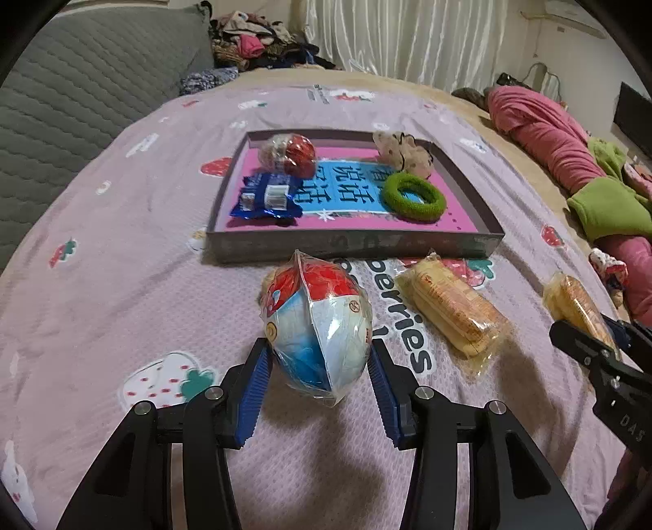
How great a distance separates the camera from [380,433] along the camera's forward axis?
0.429 ft

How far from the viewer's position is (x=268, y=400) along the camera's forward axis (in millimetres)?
143

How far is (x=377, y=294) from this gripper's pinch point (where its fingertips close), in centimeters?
9.0

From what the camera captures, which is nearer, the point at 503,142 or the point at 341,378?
the point at 341,378

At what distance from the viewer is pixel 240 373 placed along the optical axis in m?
0.087

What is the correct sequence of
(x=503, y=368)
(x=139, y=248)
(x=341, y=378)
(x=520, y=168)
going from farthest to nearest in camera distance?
(x=520, y=168) > (x=139, y=248) > (x=503, y=368) > (x=341, y=378)

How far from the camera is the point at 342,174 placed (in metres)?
0.307

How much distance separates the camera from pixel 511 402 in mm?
134

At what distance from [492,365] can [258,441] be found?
6.89 inches

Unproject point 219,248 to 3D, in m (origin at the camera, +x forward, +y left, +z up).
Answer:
(0.208, 0.090, 0.027)

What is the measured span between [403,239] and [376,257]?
1.20 inches

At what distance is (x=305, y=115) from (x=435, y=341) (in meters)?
0.470

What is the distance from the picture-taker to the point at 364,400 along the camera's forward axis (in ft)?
0.479

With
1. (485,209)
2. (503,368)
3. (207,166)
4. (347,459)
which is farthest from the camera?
(207,166)

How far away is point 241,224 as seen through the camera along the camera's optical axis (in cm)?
24.0

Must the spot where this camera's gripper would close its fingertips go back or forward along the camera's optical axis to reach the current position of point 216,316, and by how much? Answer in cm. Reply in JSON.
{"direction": "forward", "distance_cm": 4.9}

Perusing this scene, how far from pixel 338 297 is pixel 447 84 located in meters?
3.064

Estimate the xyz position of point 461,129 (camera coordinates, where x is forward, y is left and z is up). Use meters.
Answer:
(0.513, -0.376, 0.404)

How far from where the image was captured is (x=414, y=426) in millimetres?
65

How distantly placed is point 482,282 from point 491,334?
8.7cm

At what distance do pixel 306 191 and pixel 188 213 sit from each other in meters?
0.138

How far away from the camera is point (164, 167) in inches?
12.11

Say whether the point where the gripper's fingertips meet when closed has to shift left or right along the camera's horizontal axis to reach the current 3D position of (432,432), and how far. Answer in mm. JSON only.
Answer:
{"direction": "right", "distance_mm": 32}

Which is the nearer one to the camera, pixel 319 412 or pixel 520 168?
pixel 319 412

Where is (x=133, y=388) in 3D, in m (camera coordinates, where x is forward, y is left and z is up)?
(0.129, 0.134, -0.077)

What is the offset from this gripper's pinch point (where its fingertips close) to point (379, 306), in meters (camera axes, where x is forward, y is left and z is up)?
(0.066, -0.047, 0.013)
